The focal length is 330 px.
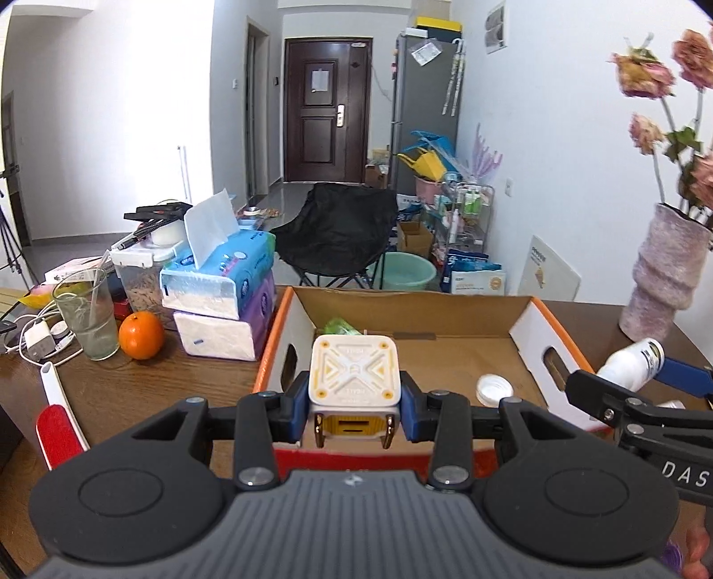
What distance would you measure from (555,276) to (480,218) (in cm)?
77.6

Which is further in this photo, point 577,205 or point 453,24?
point 453,24

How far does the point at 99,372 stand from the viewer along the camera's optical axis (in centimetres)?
33.6

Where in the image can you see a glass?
[86,319]

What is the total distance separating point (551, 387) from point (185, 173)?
275.2 cm

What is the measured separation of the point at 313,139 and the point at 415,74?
2181 mm

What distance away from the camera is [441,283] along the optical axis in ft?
6.573

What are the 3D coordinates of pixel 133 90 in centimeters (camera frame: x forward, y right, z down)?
(189.2, -182.5, -170.2)

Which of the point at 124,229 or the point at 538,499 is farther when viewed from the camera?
the point at 124,229

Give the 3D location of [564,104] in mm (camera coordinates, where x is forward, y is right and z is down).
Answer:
(994, 857, -786)

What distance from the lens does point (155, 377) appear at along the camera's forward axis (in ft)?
1.137

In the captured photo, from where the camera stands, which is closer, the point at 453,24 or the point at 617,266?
the point at 617,266

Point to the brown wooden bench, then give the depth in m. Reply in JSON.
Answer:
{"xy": [147, 382], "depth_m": 0.336}

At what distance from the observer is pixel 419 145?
7.808ft

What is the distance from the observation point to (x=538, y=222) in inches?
51.85

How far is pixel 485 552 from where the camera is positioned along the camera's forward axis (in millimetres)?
38

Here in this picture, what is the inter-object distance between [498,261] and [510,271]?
157 millimetres

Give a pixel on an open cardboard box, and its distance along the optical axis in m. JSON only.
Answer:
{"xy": [525, 330], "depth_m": 0.408}

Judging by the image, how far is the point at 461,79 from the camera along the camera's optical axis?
2.272 metres

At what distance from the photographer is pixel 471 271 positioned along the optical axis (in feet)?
5.290
